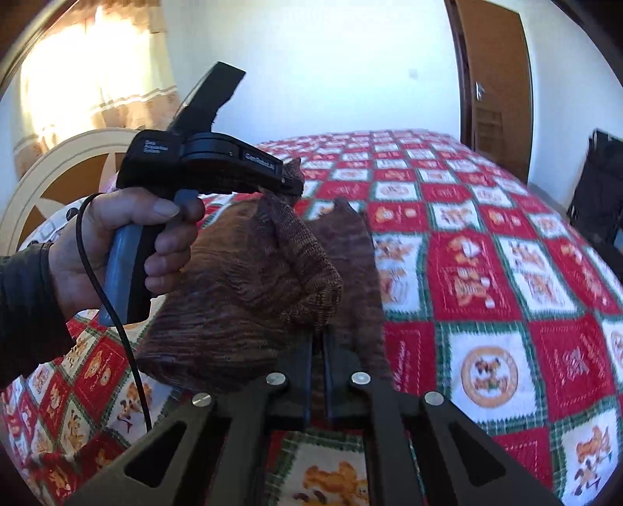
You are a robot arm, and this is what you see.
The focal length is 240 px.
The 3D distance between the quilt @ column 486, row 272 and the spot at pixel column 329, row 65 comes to 221.5 centimetres.
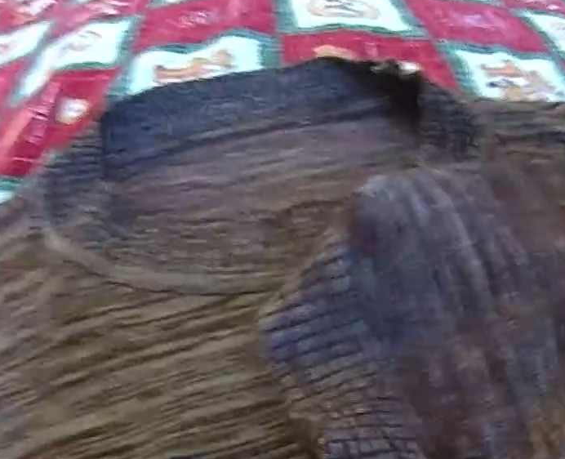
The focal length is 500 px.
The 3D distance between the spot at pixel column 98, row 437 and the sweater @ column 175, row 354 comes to 3.3 centimetres.
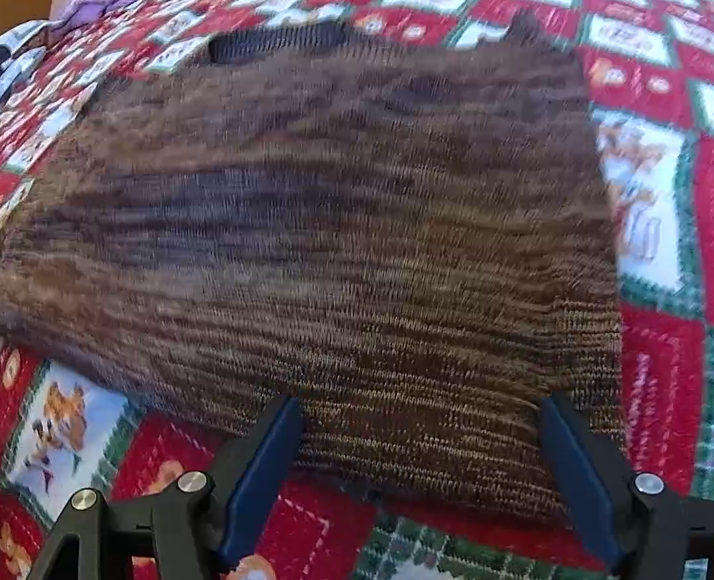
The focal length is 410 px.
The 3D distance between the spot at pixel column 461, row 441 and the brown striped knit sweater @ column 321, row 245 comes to 8.9 centimetres.
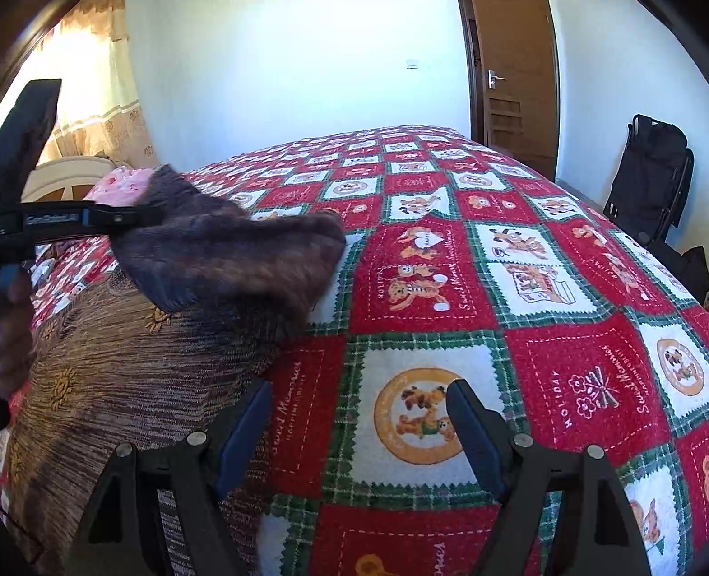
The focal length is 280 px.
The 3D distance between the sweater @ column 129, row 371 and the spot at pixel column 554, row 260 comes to 36.3 centimetres.
